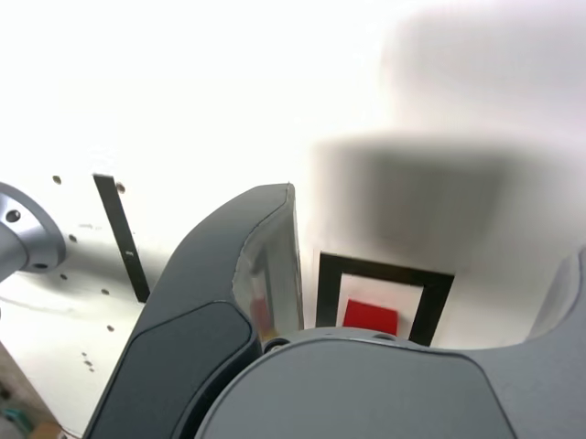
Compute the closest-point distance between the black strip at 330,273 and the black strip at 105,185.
171 millimeters

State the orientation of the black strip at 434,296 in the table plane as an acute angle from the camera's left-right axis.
89°

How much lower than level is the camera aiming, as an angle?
53°

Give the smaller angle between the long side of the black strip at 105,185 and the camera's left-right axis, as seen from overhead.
89°

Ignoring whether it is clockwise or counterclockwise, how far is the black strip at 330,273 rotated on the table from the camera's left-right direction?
89°

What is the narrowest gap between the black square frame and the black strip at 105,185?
171 millimeters

